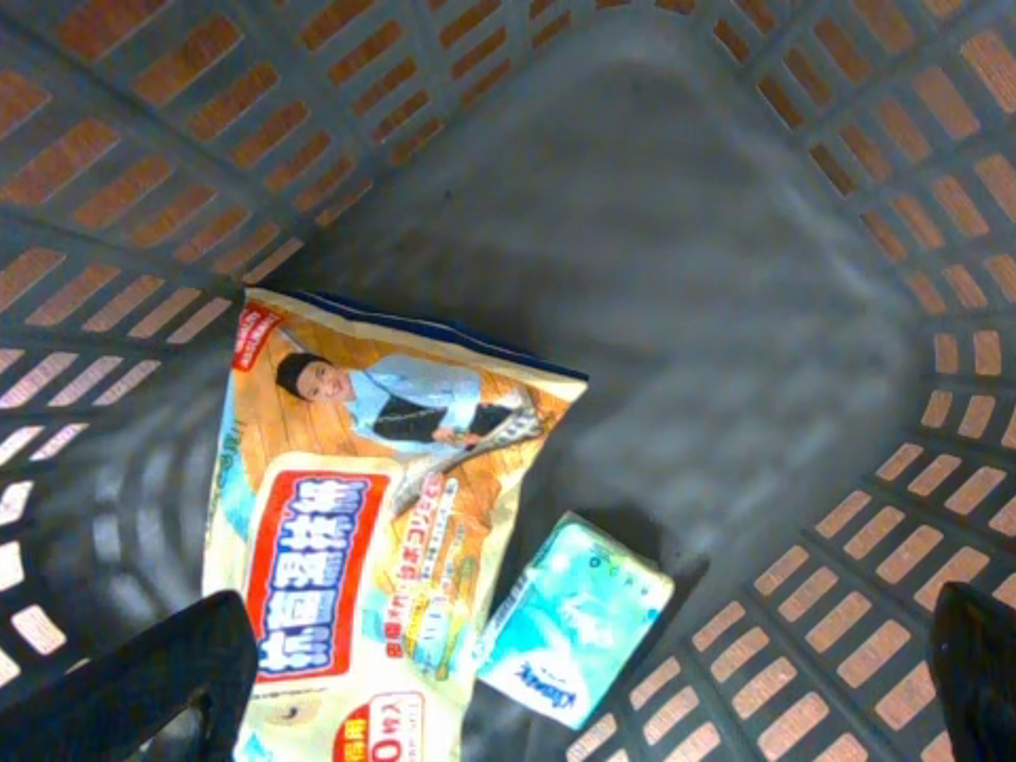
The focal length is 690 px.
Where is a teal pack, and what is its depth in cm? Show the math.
Pixel: (574, 621)
Edge pixels: (517, 701), (622, 547)
Size in the image = sqrt((622 - 517)^2 + (701 - 547)^2) = 186 px
True size ≈ 7.7 cm
Distance from the camera = focal length * true size / size in the image = 690 * 7.7 / 186 = 28.6 cm
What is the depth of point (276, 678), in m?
0.246
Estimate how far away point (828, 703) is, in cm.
22.2
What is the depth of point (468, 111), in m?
0.274
